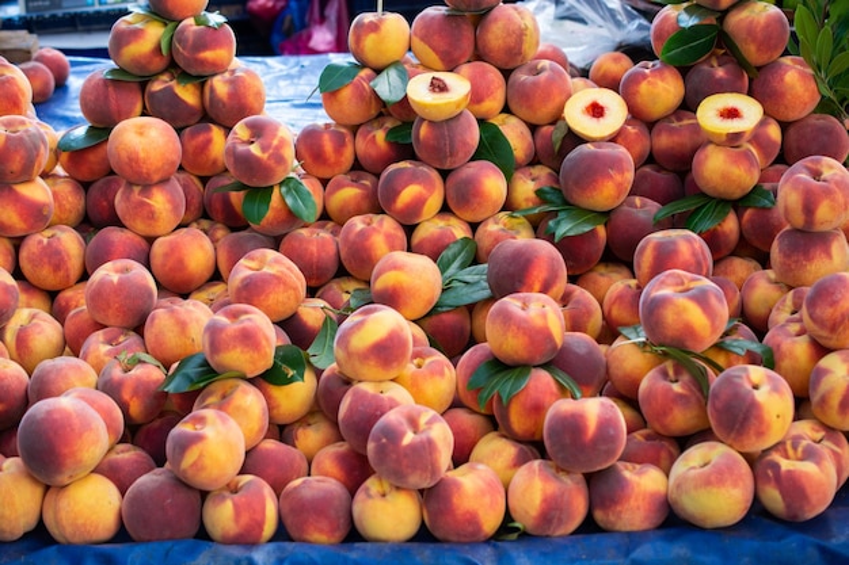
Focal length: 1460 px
width of the green leaf at (193, 374) in scene: 0.03m
true width of the peach half with pit at (728, 117): 0.07m
width of the halved peach at (596, 113) in scene: 0.07m
closer to viewer the halved peach at (596, 113) vs the peach at (64, 445): The peach
